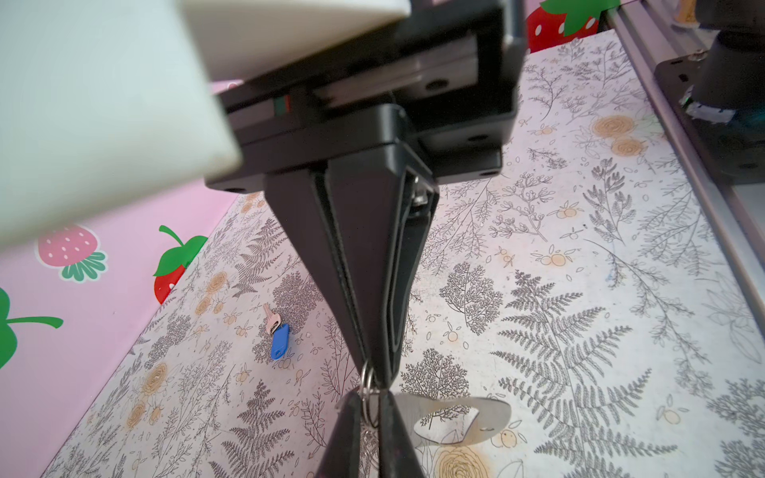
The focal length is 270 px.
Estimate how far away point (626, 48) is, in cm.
39.0
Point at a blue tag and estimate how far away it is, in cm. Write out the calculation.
Position in the image: (280, 342)
Edge pixels: (278, 359), (282, 324)
Apparent size = sqrt((282 - 278)**2 + (359 - 324)**2) = 35 px
Physical size ~ 4.1 cm
Distance = focal length * physical size / apparent size = 270 * 4.1 / 35 = 31.6 cm
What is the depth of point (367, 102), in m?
0.077
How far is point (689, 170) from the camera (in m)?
0.257
